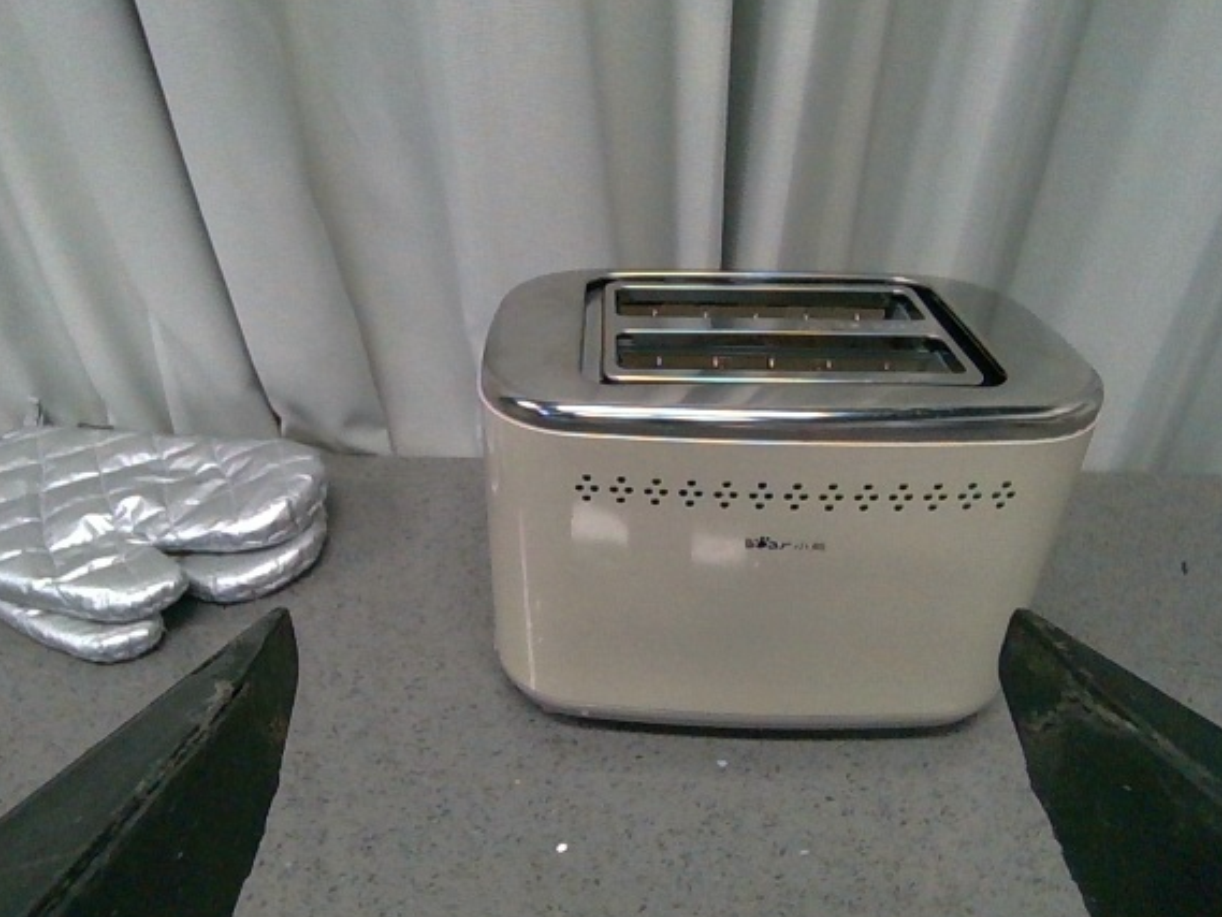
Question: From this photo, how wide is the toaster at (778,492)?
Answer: 23.0 cm.

